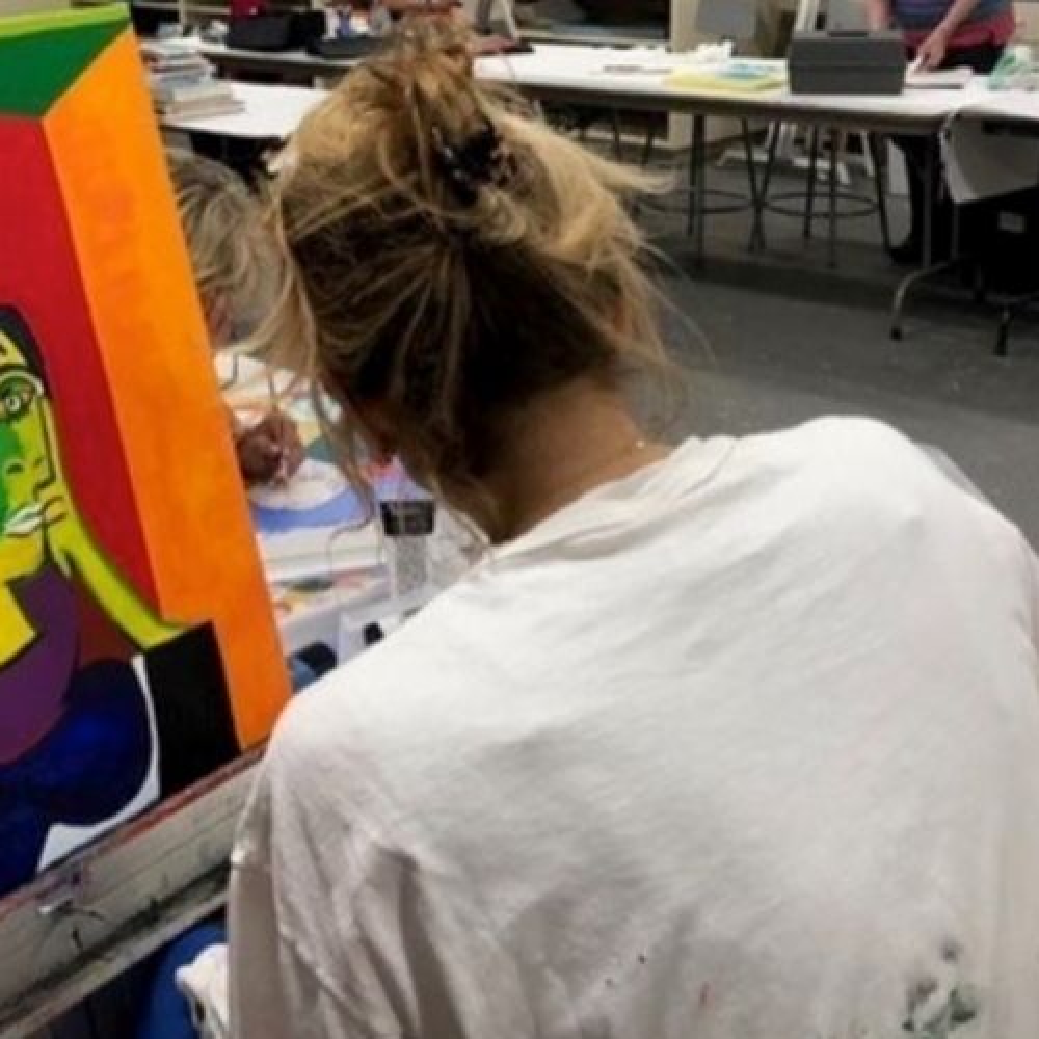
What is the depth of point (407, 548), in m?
1.535
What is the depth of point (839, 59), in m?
4.328
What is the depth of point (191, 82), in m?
4.305
